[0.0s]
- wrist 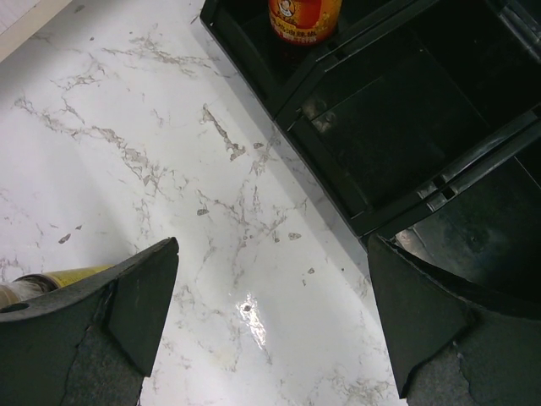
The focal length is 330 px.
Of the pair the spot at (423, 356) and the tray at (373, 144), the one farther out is the tray at (373, 144).
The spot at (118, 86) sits 32.2 cm from the camera.
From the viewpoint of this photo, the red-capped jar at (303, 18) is 24.0 cm away.
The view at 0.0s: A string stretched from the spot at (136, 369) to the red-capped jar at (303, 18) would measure 24.1 cm.
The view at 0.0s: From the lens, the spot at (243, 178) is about 30.4 cm away.
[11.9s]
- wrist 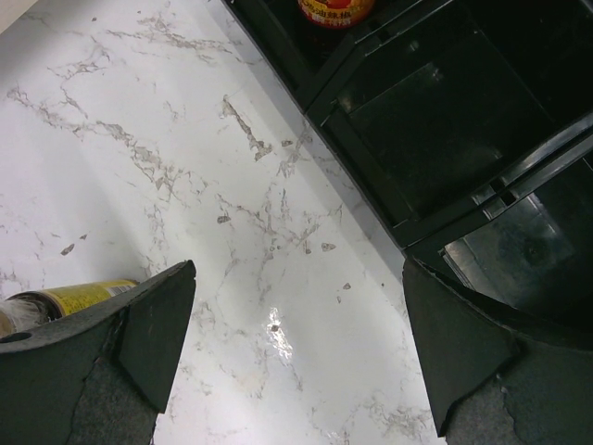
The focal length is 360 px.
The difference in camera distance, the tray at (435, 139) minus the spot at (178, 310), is 16.1 cm.
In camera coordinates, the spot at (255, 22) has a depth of 27.3 cm.
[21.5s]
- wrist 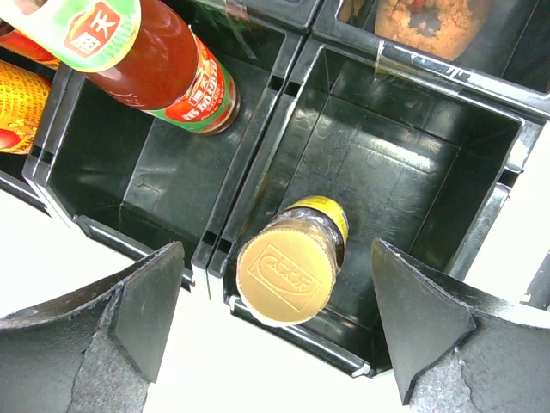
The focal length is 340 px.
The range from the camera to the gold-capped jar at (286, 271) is 9.8 cm.
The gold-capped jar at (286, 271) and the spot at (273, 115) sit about 10.1 cm from each other.
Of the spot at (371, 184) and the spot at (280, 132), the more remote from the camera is the spot at (371, 184).
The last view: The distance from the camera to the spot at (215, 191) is 26.2 cm.
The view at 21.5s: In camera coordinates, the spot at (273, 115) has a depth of 17.4 cm.
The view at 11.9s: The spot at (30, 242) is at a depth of 29.1 cm.
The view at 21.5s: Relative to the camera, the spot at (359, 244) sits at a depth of 24.3 cm.
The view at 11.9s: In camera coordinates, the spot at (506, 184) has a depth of 20.7 cm.
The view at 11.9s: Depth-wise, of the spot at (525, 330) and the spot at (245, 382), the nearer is the spot at (525, 330).
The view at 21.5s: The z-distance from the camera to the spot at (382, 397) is 24.5 cm.
